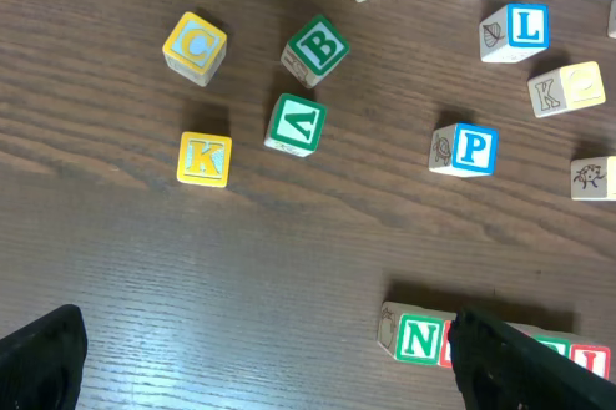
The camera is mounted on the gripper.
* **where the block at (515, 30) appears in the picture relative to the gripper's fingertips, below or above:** Above
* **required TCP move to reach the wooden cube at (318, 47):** Right by 1 inch / up by 1 inch / forward by 8 inches
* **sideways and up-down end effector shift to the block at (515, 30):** Right by 7 inches / up by 2 inches
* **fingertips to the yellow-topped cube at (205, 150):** 6 inches
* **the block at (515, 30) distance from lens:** 11 inches
